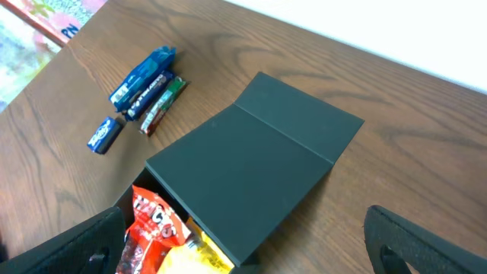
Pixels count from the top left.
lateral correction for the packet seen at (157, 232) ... left
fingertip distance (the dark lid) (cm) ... 25
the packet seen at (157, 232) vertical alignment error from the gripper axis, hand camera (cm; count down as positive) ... 20
